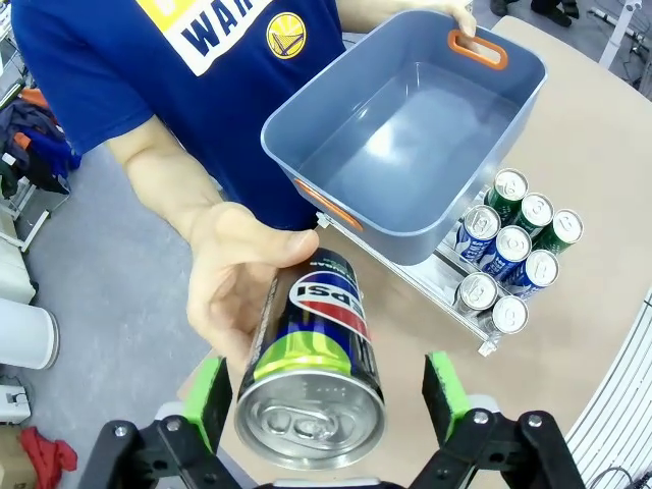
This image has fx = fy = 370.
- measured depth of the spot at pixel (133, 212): 191.3 cm
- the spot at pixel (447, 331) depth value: 57.7 cm
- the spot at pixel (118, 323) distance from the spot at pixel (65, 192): 108.5 cm
